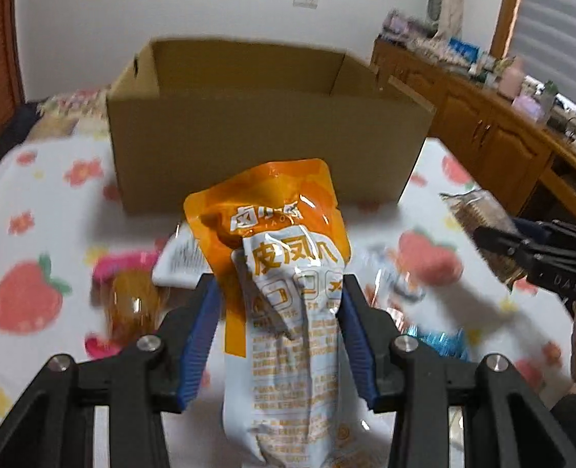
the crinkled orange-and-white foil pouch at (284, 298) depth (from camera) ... 107 mm
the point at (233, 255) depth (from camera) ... 123 mm
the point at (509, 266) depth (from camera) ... 205 mm
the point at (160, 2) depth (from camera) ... 1391 mm
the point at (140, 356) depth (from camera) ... 74 mm
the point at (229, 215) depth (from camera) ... 129 mm
